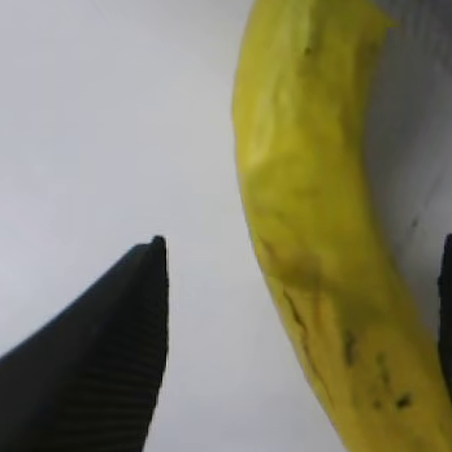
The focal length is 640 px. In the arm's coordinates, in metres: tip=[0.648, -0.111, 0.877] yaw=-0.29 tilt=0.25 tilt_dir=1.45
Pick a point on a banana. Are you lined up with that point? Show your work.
Banana: pixel (317, 277)
Spot straight below the gripper: (303, 245)
Error right in the image ≈ 0.003 m
Error up in the image ≈ -0.007 m
Image right, in the arm's axes = (cos(yaw), sin(yaw)) = (cos(-0.29), sin(-0.29)) = (0.958, -0.286)
Image up, in the arm's axes = (-sin(yaw), cos(yaw)) = (0.286, 0.958)
Move = error right * image right + error up * image up = 0.003 * (0.958, -0.286) + (-0.007) * (0.286, 0.958) = (0.001, -0.008) m
New position = tip + move = (0.648, -0.111) + (0.001, -0.008) = (0.649, -0.119) m
Distance to move = sqrt(0.001^2 + (-0.008)^2) = 0.008 m
Lined up (within 0.02 m)? 0.008 < 0.02, so yes
